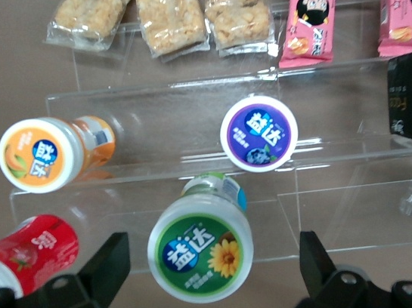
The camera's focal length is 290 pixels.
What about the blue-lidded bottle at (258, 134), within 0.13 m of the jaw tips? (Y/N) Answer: Y
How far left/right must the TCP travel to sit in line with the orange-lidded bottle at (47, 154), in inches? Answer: 5.0 in to the left, approximately.
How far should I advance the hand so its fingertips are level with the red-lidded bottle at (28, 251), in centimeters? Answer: Approx. 3.0 cm.
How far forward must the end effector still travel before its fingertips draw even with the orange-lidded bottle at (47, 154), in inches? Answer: 2.2 in ahead.
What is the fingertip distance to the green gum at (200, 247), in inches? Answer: Around 0.4 in, I'd say.
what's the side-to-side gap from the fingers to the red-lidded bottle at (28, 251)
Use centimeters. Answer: It comes to 12.6 cm to the left.
